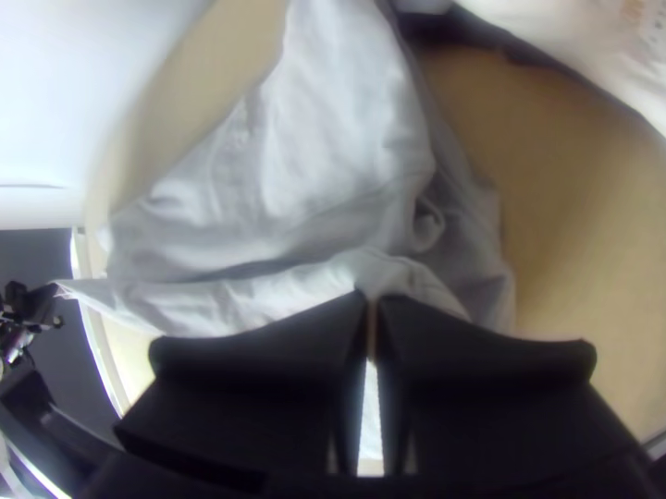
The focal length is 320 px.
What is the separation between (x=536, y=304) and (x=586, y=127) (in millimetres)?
98

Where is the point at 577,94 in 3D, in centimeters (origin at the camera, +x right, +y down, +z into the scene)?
(12.6, -7.8, 11.4)

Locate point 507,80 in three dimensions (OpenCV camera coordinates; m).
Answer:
(0.093, -0.090, 0.135)

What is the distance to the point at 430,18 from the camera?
133mm

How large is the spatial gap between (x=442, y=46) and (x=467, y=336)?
0.17 m

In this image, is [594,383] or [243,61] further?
[243,61]

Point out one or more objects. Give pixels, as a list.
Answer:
- pale grey t-shirt (336,138)

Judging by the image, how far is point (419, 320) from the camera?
0.07 meters

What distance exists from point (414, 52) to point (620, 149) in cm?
13.3

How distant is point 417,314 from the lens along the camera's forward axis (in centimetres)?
7.4

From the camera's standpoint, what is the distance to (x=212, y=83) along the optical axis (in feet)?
0.90

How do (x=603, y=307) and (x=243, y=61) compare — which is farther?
(x=243, y=61)

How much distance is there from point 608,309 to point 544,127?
10.5 cm

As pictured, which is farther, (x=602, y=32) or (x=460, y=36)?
(x=460, y=36)

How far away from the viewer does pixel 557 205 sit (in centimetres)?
13.1

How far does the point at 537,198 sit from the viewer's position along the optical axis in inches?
5.36

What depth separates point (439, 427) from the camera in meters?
0.04

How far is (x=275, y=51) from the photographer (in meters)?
0.22
